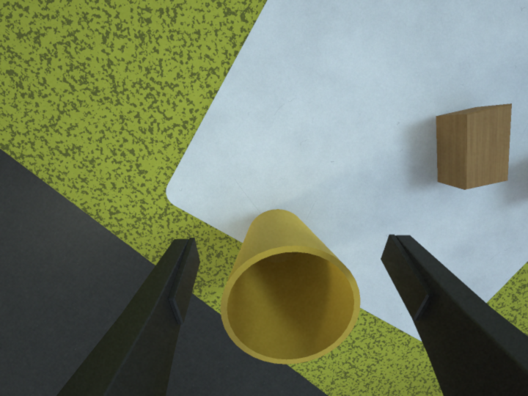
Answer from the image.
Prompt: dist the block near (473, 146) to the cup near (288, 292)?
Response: 14.9 cm.

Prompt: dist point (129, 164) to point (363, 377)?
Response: 28.3 cm.

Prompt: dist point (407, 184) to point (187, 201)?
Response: 16.4 cm.

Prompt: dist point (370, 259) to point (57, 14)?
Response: 27.3 cm.

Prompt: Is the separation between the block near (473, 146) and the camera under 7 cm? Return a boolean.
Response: False

